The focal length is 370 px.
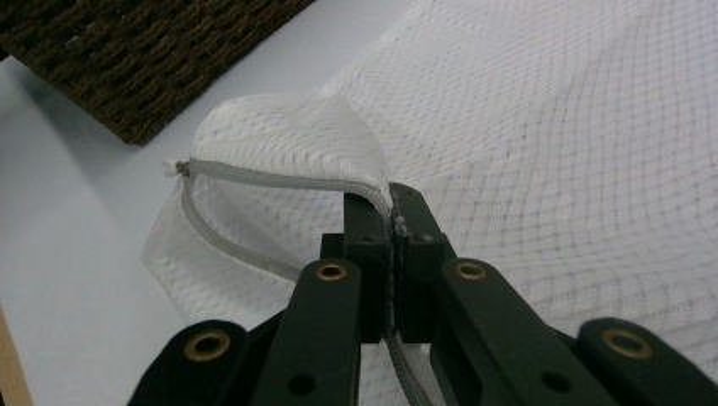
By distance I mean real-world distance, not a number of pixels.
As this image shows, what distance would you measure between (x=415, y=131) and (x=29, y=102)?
391mm

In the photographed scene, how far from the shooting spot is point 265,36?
0.957 feet

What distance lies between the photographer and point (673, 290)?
0.14 metres

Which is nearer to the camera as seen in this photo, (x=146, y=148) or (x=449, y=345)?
(x=449, y=345)

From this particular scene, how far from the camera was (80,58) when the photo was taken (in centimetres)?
22.2

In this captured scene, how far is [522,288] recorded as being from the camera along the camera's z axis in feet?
0.51

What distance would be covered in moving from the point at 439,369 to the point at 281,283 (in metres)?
0.12

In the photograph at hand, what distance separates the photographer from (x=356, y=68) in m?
0.25

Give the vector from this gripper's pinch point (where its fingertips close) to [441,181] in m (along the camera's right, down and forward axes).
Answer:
(0.034, -0.017, 0.079)

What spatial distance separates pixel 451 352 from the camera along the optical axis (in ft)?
0.23

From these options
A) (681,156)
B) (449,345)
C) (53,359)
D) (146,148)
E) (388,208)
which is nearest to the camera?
(449,345)

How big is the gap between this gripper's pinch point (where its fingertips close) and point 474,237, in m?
0.08

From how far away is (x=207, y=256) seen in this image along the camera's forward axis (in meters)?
0.20

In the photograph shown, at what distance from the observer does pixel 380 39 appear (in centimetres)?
25.9

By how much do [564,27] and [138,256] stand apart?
0.29 metres

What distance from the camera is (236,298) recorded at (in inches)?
7.33

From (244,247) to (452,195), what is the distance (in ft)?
0.35

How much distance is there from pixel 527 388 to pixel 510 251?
0.13 m

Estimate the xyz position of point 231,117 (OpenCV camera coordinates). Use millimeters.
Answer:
(-59, -40, 170)

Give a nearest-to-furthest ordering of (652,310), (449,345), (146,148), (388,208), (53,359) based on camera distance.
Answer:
1. (449,345)
2. (388,208)
3. (652,310)
4. (53,359)
5. (146,148)

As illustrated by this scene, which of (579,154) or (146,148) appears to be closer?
(579,154)

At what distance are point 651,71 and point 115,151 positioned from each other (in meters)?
0.35

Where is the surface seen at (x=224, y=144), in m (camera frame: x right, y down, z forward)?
(-0.059, -0.026, 0.161)

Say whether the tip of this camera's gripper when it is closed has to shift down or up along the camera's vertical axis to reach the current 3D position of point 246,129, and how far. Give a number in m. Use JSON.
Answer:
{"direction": "up", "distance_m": 0.040}

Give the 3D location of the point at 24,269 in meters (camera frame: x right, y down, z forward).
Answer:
(-0.228, 0.046, 0.249)

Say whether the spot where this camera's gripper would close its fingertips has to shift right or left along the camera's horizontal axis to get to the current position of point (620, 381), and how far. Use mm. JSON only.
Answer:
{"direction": "right", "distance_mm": 27}
